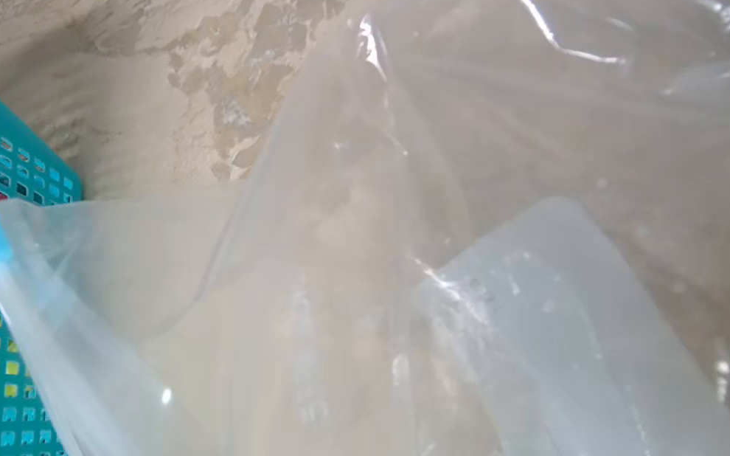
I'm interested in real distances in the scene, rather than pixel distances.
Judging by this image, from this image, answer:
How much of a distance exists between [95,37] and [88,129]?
7.7cm

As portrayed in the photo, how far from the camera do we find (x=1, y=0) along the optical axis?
0.42 metres

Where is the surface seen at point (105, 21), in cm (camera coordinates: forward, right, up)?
(35.0, -20.0, 15.2)

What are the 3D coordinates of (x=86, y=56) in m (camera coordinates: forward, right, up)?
(0.348, -0.215, 0.127)

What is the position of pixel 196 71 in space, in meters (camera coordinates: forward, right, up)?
(0.302, -0.107, 0.094)

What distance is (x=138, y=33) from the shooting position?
331mm

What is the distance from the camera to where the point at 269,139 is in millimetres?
267

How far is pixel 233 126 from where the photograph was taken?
11.04 inches

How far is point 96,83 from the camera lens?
1.102ft

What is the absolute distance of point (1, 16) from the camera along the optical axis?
41.7 cm

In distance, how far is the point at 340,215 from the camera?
0.24 m

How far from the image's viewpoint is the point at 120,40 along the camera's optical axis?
33.7 centimetres

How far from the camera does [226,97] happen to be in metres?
0.29
